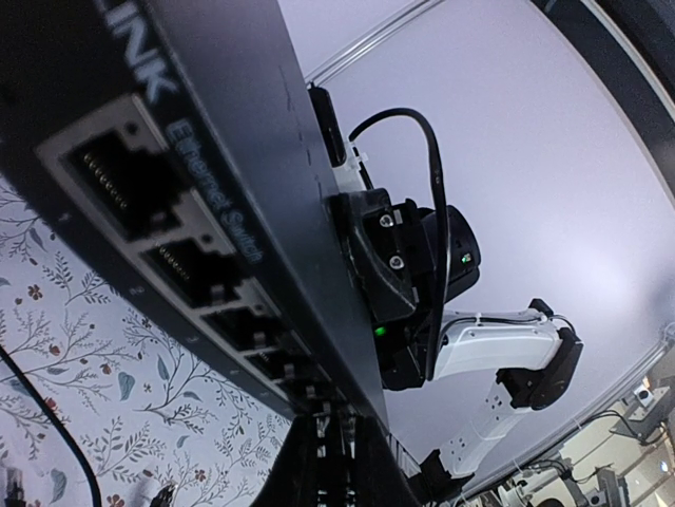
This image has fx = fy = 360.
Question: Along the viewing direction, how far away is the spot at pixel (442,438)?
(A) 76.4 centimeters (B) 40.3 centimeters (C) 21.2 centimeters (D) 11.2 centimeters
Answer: A

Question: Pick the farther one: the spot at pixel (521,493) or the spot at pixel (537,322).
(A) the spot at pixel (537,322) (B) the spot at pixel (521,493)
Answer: B

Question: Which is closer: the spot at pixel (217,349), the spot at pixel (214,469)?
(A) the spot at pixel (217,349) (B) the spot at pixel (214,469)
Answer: A

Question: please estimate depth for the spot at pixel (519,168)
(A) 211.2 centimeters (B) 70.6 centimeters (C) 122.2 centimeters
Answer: B

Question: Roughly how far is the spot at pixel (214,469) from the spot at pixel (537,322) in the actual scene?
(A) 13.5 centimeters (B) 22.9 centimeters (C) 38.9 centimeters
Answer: C

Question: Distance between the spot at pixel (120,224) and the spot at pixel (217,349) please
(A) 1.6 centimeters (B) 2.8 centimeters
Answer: B

